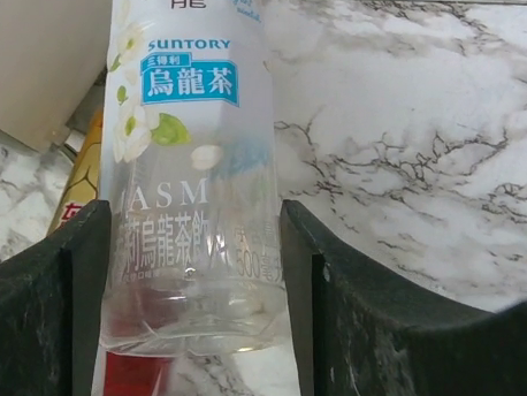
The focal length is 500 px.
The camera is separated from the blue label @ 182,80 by 0.155m.
